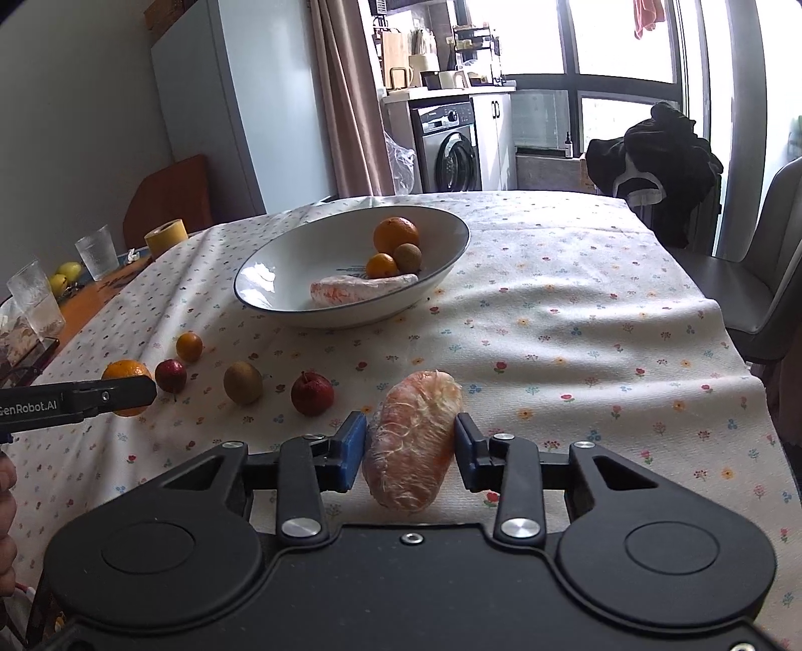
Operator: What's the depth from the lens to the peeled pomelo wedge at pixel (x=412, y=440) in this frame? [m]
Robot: Roughly 0.122 meters from the viewpoint.
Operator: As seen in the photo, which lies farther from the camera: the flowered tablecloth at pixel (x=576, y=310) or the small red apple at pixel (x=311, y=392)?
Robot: the flowered tablecloth
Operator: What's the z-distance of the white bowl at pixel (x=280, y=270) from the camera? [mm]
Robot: It's about 352 millimeters away.
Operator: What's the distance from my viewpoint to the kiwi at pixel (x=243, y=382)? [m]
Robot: 0.219 meters or so.
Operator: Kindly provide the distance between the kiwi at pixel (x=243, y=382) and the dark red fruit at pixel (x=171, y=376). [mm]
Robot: ~78 millimeters
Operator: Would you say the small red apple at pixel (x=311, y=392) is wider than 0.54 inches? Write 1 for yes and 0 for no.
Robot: 1
